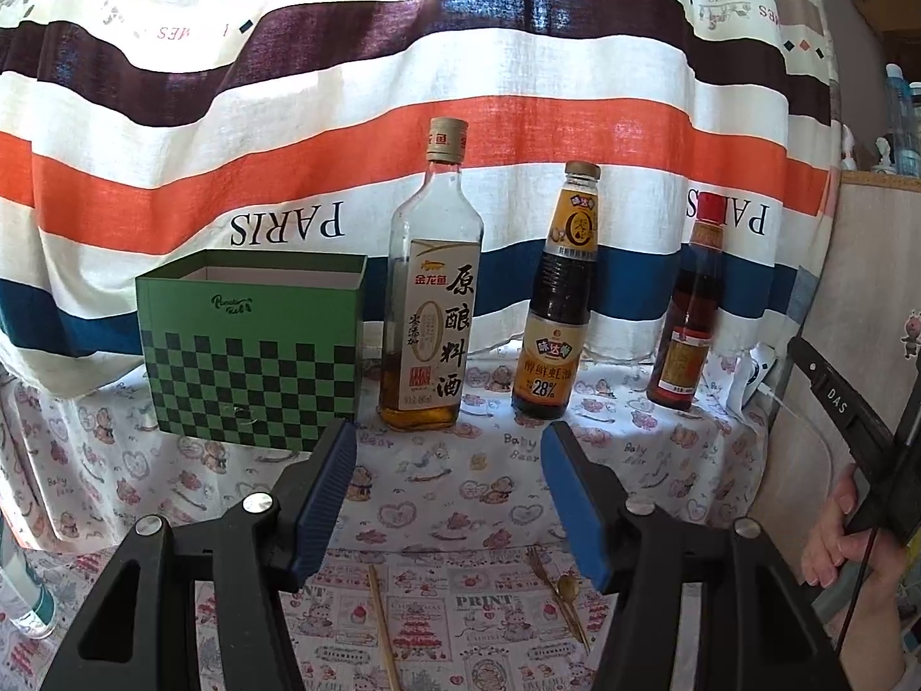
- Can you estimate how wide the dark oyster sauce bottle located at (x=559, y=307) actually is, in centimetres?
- Close to 5.4 centimetres.
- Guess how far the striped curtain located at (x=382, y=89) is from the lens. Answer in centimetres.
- It's roughly 30.6 centimetres from the lens.
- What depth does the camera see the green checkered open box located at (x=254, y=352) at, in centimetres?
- Roughly 25.0 centimetres from the viewpoint.
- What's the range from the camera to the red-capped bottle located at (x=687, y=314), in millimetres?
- Its depth is about 386 millimetres.
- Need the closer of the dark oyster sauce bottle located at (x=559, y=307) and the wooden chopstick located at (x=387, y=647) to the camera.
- The nearer one is the wooden chopstick.
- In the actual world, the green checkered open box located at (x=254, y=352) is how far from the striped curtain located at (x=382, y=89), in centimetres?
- It comes to 25.0 centimetres.
